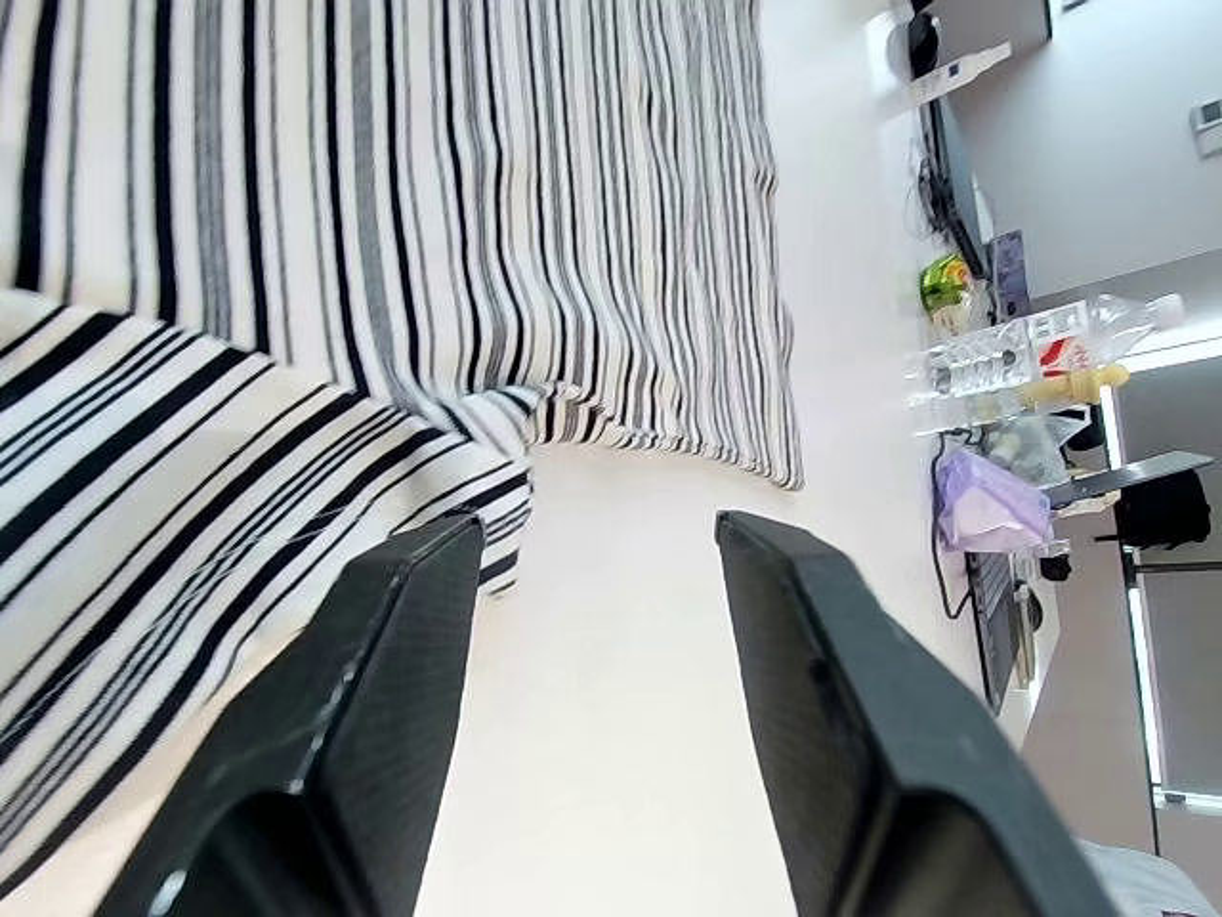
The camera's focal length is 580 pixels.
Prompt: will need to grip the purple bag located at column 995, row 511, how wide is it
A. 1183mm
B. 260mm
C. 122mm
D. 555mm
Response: C.

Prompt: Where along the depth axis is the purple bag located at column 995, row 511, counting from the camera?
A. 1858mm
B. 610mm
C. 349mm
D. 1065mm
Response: B.

